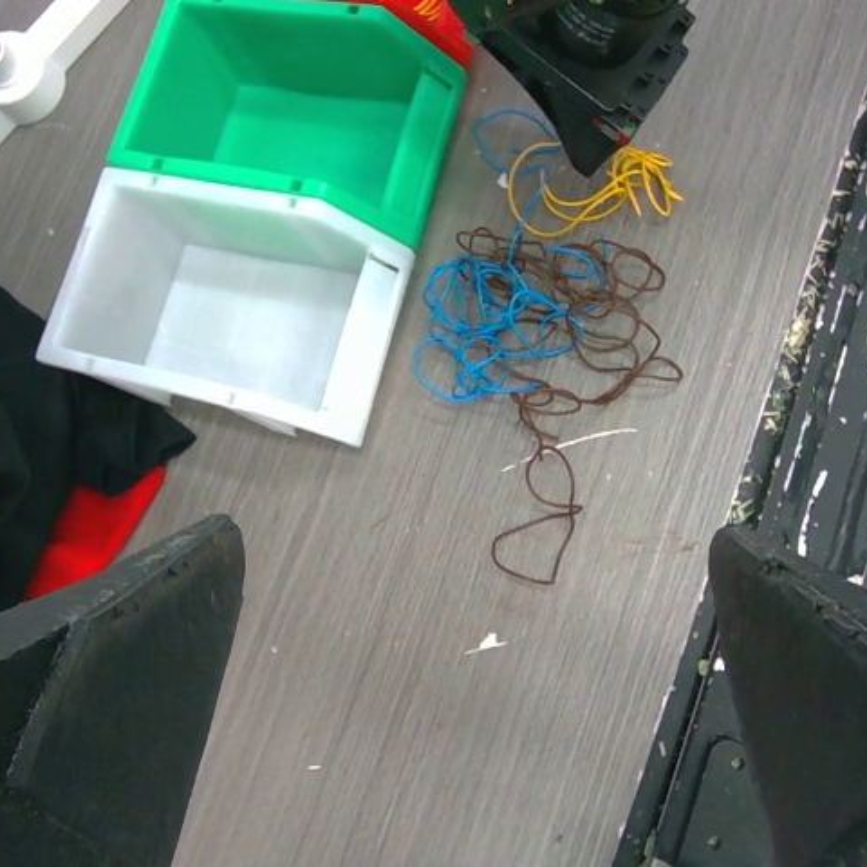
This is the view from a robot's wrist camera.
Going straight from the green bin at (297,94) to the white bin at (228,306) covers 15.4 cm.
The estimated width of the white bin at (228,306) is 11.9 cm.
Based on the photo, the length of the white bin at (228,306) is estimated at 18.4 cm.
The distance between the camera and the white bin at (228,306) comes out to 50.4 cm.
